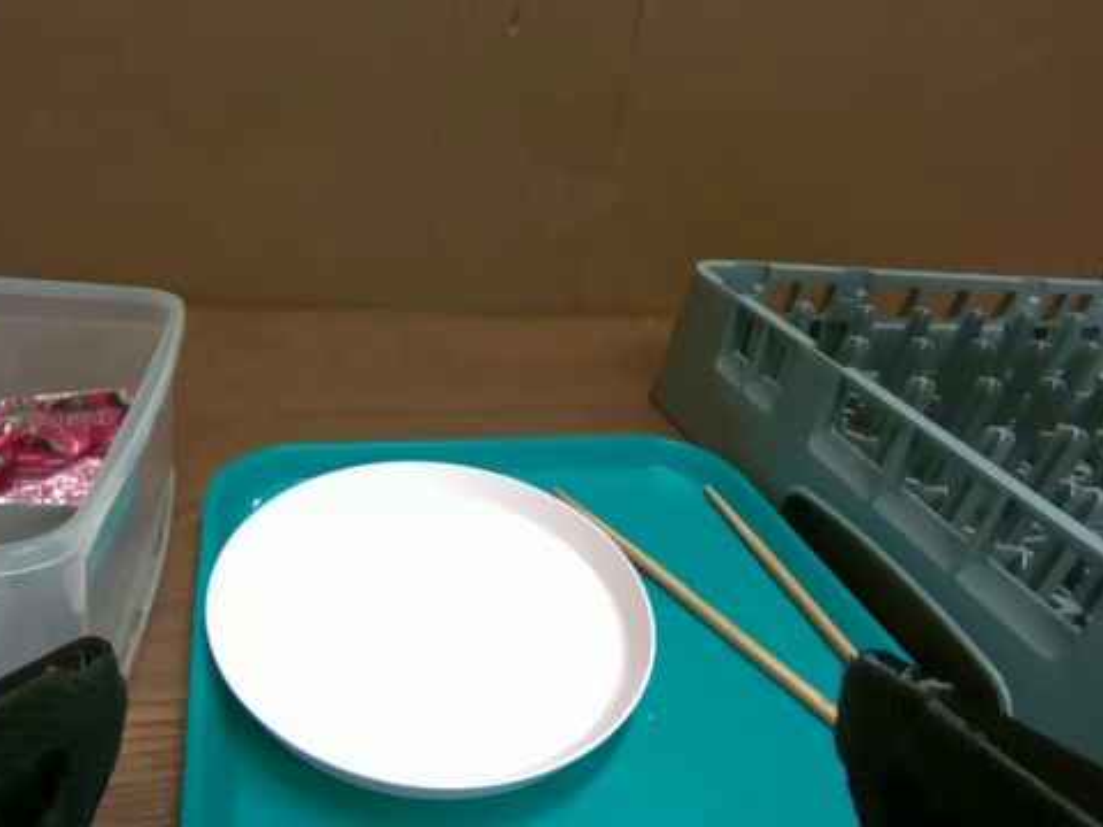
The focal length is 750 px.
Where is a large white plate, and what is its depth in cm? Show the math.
Pixel: (433, 628)
Endpoints: (207, 629), (653, 629)
Span in pixels = 653 - 207 = 446 px
Actual span ≈ 18.3 cm
Distance = focal length * actual span / span in pixels = 750 * 18.3 / 446 = 30.8 cm
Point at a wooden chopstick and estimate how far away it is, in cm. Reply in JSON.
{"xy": [699, 607], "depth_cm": 35.6}
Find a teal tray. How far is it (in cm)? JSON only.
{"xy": [720, 754], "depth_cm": 29.1}
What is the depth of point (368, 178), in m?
0.572
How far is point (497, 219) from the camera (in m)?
0.614
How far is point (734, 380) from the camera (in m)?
0.476
